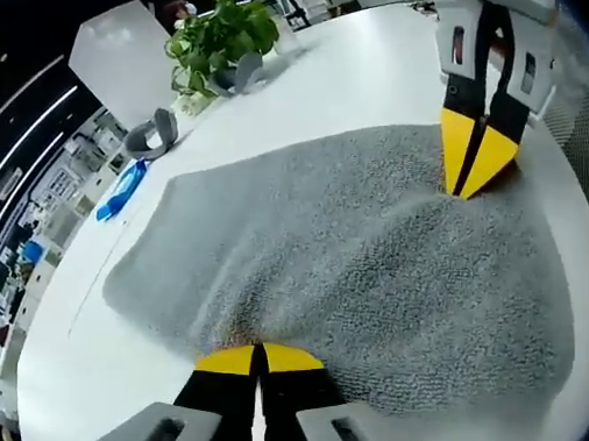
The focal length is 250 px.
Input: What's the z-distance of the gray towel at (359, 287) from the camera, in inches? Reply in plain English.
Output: From the lens, the gray towel at (359, 287) is about 4 in away.
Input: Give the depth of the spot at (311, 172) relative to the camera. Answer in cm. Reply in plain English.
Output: In this image, the depth of the spot at (311, 172) is roughly 18 cm.
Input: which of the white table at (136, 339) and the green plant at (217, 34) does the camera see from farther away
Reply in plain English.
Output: From the camera's viewpoint, the farther of the white table at (136, 339) and the green plant at (217, 34) is the green plant.
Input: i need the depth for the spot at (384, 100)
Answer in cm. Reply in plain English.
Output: The spot at (384, 100) is at a depth of 24 cm.
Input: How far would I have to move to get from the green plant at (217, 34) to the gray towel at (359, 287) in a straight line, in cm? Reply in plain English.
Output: A string stretched from the green plant at (217, 34) to the gray towel at (359, 287) would measure 66 cm.
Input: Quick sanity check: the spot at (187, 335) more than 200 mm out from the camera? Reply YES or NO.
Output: NO
